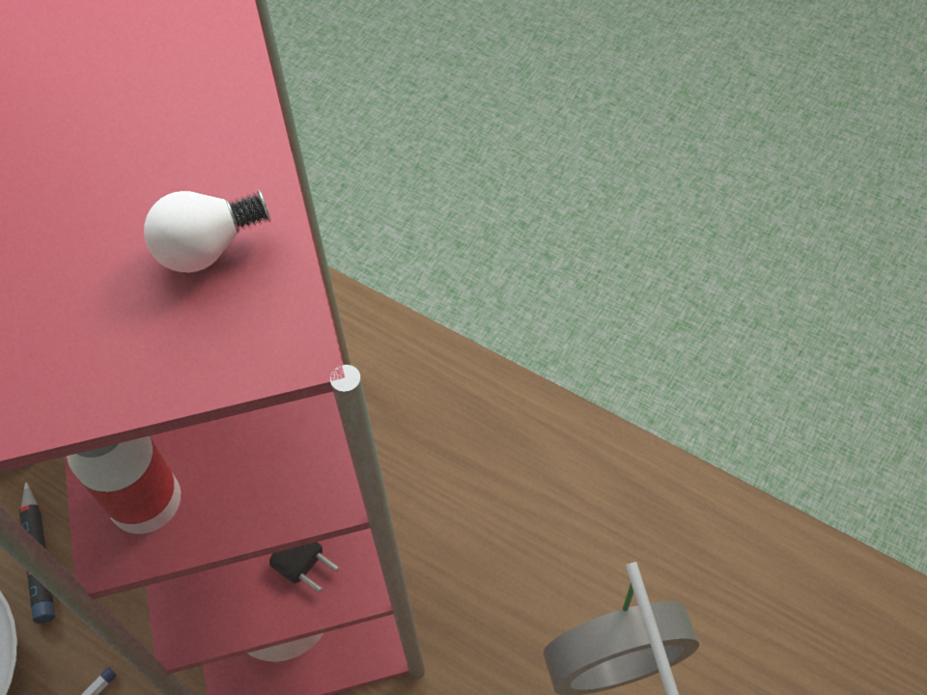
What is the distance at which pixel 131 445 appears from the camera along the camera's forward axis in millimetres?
564

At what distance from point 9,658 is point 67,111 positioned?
543mm

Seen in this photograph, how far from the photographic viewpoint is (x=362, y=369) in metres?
1.077

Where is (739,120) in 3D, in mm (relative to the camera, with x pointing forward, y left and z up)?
(2146, -549, 452)

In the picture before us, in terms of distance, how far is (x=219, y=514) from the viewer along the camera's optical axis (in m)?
0.630

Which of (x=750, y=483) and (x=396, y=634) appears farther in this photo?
(x=750, y=483)

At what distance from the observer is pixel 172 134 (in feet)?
1.836

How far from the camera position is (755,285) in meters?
1.942

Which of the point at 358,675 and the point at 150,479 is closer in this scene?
the point at 150,479

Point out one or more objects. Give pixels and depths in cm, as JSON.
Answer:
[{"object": "bottle", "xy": [129, 484], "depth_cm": 57.4}]

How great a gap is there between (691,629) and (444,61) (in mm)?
1761

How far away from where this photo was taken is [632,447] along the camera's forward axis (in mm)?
1025

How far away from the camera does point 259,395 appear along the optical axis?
1.571ft

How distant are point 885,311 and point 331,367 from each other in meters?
1.636

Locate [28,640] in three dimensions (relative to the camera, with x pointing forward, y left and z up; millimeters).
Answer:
(944, 381, -257)

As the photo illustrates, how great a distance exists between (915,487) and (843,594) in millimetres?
880

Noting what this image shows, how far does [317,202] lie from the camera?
2066 mm
